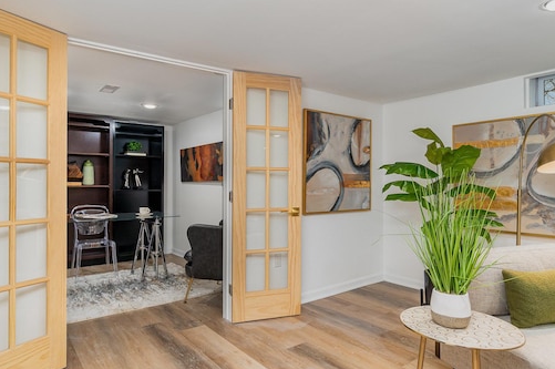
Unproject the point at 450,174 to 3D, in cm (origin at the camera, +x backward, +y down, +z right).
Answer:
(-290, -8, 144)

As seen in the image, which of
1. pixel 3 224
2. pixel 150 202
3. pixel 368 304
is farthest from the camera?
pixel 150 202

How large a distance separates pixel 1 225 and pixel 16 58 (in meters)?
0.99

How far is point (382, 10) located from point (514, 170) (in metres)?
2.22

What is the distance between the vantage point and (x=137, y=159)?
19.0 feet

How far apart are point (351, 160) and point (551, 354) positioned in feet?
8.74

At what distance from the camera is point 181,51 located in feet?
8.41

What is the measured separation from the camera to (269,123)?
319cm

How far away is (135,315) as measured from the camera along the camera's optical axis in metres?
3.16

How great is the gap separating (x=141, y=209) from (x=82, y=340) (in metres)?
1.96

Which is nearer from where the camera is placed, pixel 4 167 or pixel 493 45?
pixel 4 167

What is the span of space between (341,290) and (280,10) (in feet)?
10.1

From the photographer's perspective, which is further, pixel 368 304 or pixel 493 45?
pixel 368 304

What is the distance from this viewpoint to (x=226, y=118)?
308cm

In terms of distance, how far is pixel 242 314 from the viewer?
304 cm

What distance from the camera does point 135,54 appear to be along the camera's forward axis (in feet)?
8.35

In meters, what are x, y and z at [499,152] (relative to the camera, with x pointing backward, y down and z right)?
(-3.34, -0.31, 2.12)

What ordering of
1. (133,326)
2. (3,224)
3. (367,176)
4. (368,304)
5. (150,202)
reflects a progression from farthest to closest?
(150,202)
(367,176)
(368,304)
(133,326)
(3,224)

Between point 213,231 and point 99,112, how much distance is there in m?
2.92

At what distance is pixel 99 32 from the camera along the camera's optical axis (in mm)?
2192

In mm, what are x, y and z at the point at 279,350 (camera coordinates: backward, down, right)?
(-2552, 1242, 12)

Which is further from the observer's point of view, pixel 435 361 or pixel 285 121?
pixel 285 121

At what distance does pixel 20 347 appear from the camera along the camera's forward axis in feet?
6.47
